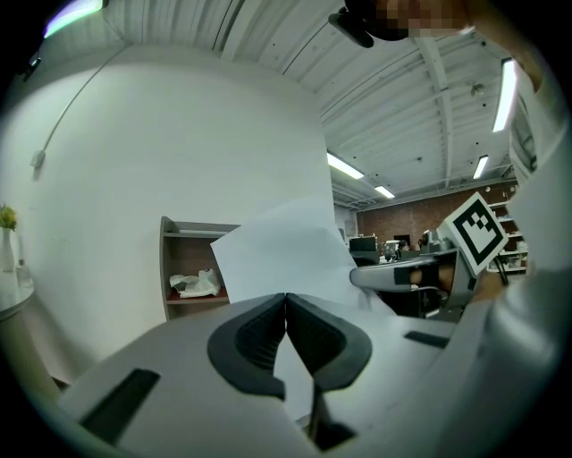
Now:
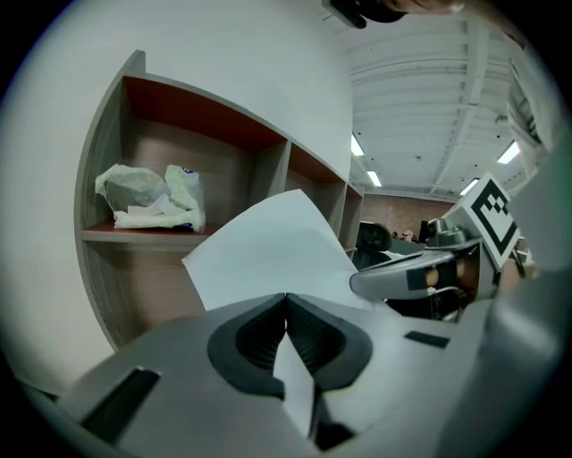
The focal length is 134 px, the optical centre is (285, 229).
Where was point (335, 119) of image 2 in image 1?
[308, 178]
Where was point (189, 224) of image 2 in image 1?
[212, 294]
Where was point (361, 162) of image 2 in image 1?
[366, 180]
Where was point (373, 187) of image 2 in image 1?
[388, 199]
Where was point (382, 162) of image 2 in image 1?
[387, 174]
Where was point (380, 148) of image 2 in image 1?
[379, 163]
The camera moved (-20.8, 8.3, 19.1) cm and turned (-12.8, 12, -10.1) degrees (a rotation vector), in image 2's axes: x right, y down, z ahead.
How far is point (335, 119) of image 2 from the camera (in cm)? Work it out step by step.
Match in image 1: (308, 178)
Lens distortion: too large to triangulate
Estimated depth ≈ 55.6 cm
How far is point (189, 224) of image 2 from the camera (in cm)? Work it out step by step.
Match in image 1: (212, 294)
Lens distortion: too large to triangulate
Estimated depth ≈ 16.1 cm
